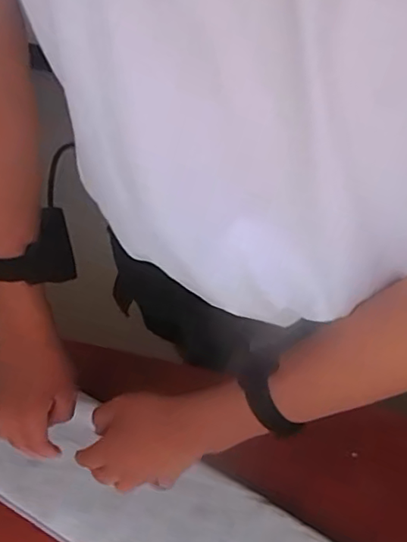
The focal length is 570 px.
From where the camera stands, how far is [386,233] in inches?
11.82

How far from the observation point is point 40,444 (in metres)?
0.543

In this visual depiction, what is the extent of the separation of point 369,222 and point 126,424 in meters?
0.296

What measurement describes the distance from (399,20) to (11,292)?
402 mm

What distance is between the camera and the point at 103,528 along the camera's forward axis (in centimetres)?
59.5

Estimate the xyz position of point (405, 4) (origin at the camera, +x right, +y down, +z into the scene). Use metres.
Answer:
(0.063, -0.081, 0.187)

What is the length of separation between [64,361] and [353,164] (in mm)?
367

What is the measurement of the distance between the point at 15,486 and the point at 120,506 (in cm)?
11.7

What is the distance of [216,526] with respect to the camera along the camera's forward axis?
0.586m

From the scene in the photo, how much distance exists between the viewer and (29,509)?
59.9cm

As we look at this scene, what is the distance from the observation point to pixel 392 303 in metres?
0.351

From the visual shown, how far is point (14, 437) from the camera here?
0.544m

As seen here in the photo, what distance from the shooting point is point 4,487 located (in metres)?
0.604

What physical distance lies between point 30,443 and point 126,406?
11.6cm

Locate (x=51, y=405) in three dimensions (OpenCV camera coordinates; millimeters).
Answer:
(-144, 130, 533)

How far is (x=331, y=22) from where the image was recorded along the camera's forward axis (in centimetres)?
19.7

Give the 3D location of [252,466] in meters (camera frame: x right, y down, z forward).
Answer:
(0.057, 0.234, 0.644)
